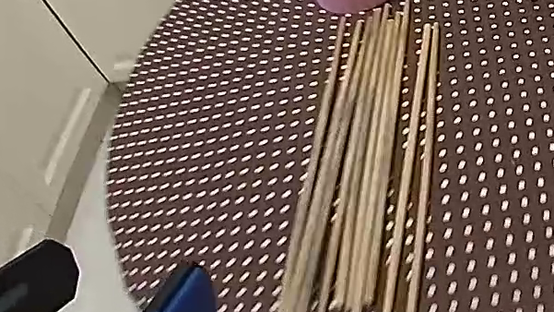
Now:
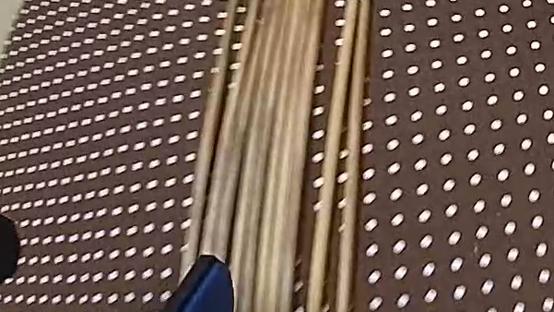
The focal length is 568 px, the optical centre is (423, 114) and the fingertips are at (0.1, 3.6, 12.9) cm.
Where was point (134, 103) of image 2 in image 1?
[263, 91]
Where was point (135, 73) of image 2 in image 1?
[263, 72]
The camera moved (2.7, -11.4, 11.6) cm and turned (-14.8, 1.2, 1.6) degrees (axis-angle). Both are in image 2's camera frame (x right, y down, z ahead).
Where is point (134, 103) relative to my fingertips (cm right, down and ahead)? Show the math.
In image 1: (263, 91)
Lens distortion: significant, but it mostly cancels in the depth
Without the rotation = (263, 91) rotated by (14.8, -1.2, -1.6) degrees = (240, -57)
Shift in y = -57 - 103 = -160 px
Pixels from centre = -57 - 114 = -171 px
Depth = (focal length × move down - pixels from centre × move ahead) / shift = (568 × (-11.4) - (-171) × 11.6) / (-160) = (-6475.2 - (-1983.6)) / (-160) = -4491.6 / (-160) = 28.1 cm
Right of the camera ≈ -15.7 cm
Down from the camera ≈ -0.6 cm
From the fingertips = (right, down, depth) - fingertips = (-15.7, -0.6, 28.1) - (0.1, 3.6, 12.9) = (-15.8, -4.2, 15.2) cm
Between the fingers? no
